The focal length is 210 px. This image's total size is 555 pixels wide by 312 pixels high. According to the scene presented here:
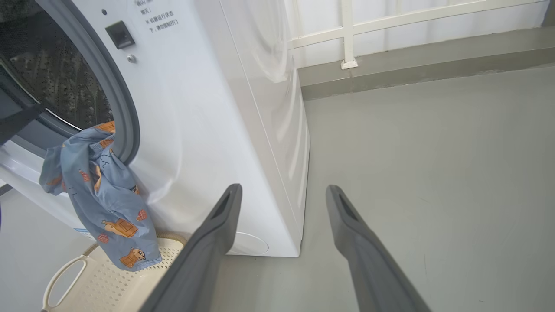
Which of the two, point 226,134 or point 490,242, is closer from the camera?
point 226,134

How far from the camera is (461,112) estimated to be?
625 mm

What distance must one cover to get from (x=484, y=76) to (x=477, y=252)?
27.06 inches

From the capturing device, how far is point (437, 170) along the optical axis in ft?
1.648

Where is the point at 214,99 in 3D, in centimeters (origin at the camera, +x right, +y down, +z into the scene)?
(-6.2, -5.4, 20.4)

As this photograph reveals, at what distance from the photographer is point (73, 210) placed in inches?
16.67

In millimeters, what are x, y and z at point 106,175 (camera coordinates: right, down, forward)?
(-260, 31, 308)

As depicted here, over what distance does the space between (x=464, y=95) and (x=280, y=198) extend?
754mm

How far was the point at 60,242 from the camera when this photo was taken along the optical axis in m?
0.598

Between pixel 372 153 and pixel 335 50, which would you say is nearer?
pixel 372 153

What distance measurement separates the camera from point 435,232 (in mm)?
404

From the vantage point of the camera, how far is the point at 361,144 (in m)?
0.644

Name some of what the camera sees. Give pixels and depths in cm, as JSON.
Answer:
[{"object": "basket", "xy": [86, 282], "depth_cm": 41.7}, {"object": "hanging clothes", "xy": [103, 190], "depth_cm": 30.6}]

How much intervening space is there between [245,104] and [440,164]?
1.723 feet

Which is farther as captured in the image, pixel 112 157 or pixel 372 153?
pixel 372 153

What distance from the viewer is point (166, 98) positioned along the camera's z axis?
224 millimetres

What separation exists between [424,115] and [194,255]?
0.788 metres

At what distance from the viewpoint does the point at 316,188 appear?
1.846ft
